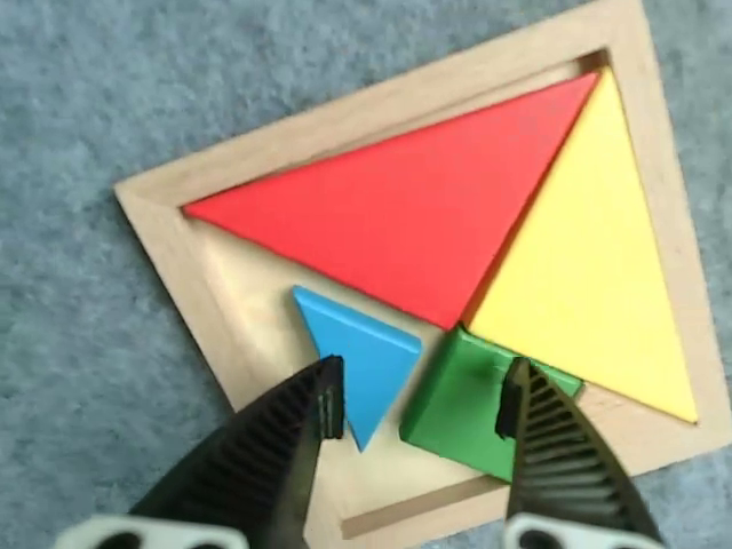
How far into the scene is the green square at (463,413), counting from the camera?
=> About 5.2 in
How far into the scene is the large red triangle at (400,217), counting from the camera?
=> About 4.6 in
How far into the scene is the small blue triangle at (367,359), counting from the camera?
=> About 5.0 in
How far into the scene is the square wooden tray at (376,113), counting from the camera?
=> About 4.3 in
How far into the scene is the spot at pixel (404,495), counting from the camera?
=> About 5.9 in
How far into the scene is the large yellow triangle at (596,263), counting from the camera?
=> About 4.8 in
